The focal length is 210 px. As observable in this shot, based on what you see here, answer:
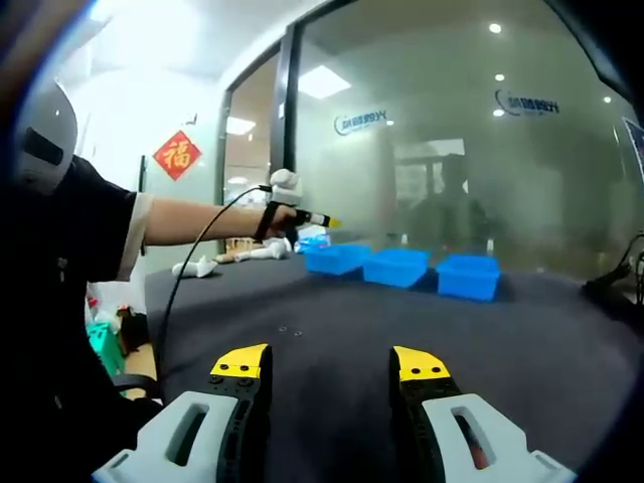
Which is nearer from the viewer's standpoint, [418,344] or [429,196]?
[418,344]

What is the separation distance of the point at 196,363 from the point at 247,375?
16.2 cm

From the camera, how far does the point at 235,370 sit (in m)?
0.073

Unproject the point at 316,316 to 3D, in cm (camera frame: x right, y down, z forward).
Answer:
(-2.2, 9.9, 29.8)

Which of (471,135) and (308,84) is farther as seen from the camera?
(308,84)

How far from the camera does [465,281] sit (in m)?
0.318

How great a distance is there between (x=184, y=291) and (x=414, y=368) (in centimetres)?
47.2

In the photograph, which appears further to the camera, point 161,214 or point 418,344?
point 161,214

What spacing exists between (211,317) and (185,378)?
0.474 ft

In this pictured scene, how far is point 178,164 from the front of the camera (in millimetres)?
1318

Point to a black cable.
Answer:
(178, 281)

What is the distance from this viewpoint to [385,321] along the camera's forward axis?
0.274 metres

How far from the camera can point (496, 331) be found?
0.654 feet

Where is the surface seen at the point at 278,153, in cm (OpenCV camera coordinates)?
(-27.9, -49.3, 100.8)

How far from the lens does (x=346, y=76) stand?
0.716m

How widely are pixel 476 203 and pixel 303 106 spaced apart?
3.018ft

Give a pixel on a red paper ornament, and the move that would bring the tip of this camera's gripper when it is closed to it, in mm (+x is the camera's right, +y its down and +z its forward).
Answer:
[177, 154], offset (-1286, -830, 1165)

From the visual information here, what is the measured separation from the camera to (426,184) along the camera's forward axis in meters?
0.608

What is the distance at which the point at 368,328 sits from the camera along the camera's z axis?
258mm
